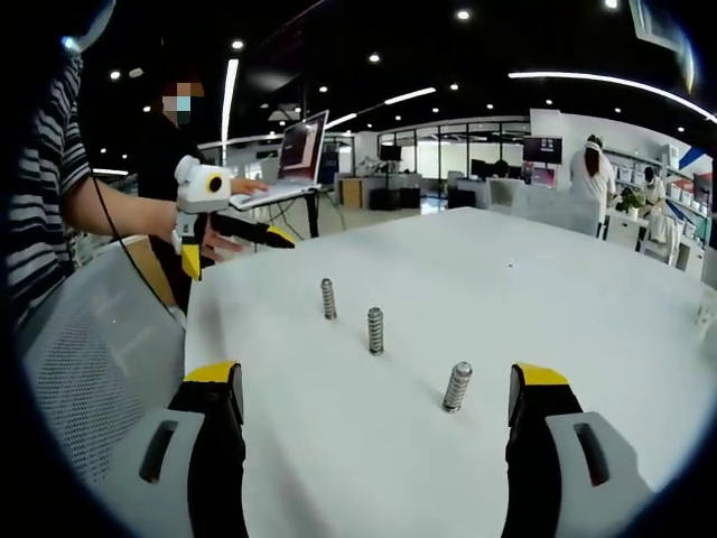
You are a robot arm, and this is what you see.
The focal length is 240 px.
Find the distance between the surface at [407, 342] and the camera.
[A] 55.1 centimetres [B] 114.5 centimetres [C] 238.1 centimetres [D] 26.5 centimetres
D
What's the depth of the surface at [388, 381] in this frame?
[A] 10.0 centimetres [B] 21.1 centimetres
B
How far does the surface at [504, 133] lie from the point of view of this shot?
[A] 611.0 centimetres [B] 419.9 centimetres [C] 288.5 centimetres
B
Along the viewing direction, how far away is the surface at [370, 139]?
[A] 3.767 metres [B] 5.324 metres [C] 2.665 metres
B
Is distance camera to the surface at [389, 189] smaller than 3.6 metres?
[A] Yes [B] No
B
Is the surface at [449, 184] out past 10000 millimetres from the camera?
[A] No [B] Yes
A
